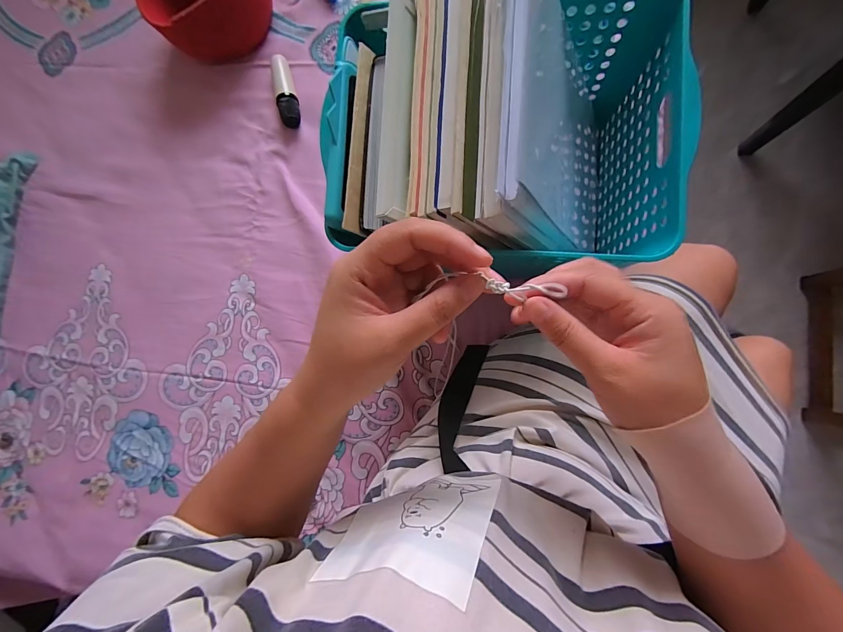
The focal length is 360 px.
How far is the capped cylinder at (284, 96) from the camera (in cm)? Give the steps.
Opposite edges: (276, 54), (294, 129)
Real span ~ 13.2 cm
Span in pixels = sqrt((294 - 276)**2 + (129 - 54)**2) = 77 px
Depth = focal length * real span / span in pixels = 360 * 13.2 / 77 = 61.7 cm
